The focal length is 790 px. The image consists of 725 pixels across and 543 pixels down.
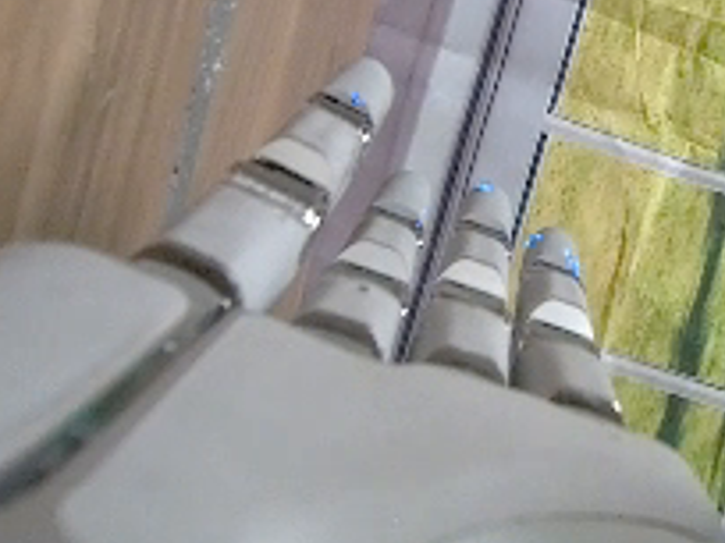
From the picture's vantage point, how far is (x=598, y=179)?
0.50m

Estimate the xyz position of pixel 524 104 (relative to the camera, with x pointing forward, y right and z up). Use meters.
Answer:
(0.506, 0.106, 0.101)

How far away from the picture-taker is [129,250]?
0.27m

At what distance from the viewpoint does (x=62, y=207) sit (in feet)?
0.74

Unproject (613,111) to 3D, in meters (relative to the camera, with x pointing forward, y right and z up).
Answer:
(0.495, 0.164, 0.097)

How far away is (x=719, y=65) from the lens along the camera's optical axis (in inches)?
18.83

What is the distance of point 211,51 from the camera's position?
0.28m

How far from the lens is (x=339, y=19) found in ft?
1.43

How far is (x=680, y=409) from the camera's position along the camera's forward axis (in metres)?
0.51

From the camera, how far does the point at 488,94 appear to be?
510 mm

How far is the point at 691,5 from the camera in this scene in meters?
0.47
